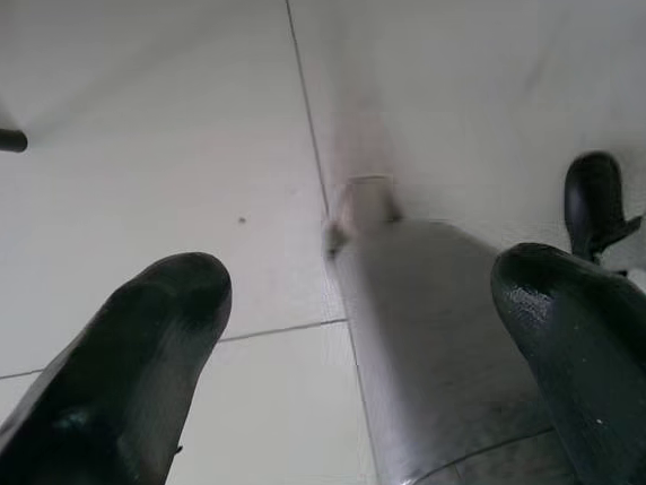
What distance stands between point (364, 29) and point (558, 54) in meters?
0.245

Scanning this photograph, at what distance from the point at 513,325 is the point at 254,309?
0.581m

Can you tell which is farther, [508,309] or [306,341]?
[306,341]

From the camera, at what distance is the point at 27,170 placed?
66.0cm

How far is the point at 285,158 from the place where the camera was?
0.622 meters

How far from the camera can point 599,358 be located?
0.070 meters

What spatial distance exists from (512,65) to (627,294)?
58.4cm

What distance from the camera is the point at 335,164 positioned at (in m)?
0.614

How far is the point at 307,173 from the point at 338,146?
54 millimetres

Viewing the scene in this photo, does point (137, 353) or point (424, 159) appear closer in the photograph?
point (137, 353)

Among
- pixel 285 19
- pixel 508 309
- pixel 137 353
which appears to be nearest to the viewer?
pixel 137 353

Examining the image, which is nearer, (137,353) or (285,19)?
(137,353)

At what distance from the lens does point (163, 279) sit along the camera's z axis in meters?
0.083

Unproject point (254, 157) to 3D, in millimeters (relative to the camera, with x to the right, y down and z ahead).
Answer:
(-93, -116, 627)

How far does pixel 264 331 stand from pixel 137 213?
24.7 cm

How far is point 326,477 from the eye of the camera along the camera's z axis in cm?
67.6

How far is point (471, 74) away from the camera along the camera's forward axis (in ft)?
1.902

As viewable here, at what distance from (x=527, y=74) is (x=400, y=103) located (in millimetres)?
163

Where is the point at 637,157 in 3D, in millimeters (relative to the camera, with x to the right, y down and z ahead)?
(400, -108, 579)

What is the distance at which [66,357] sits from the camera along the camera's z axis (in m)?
0.065

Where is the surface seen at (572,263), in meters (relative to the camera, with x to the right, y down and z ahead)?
(0.045, 0.004, 0.083)

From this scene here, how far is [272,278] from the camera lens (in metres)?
0.645

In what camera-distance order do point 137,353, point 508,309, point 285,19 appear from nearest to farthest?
point 137,353, point 508,309, point 285,19
